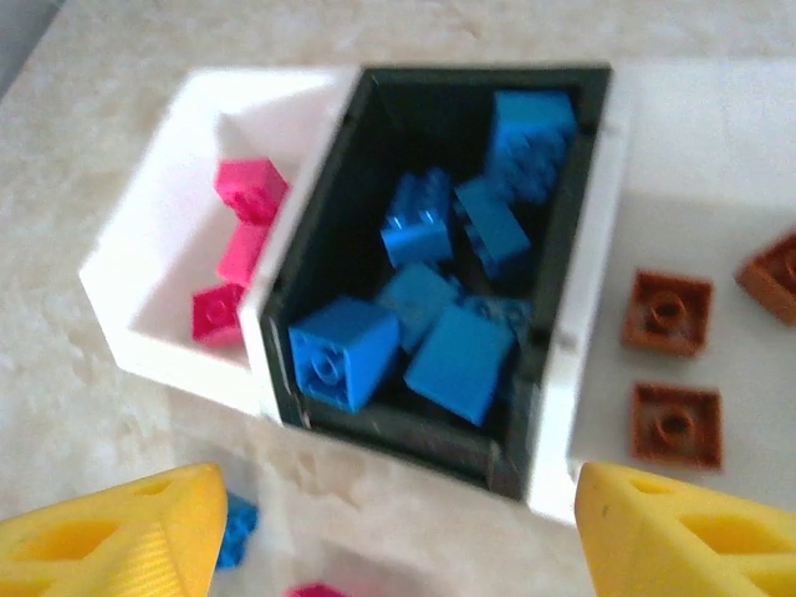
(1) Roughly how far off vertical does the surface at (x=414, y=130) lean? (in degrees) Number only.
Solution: 4
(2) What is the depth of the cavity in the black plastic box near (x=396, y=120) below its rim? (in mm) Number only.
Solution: 68
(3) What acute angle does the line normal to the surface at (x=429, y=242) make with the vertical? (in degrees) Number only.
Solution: 60
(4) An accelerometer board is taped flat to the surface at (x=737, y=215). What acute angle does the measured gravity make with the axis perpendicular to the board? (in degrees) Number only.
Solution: 3
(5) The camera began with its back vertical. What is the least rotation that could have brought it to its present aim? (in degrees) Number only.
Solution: 61
